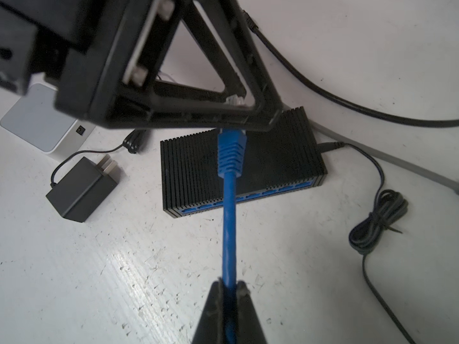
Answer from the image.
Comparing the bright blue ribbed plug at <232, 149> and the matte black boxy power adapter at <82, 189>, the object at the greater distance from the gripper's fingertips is the matte black boxy power adapter.
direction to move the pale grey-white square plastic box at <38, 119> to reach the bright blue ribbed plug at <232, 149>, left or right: right
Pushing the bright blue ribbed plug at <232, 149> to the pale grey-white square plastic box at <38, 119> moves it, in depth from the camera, farther
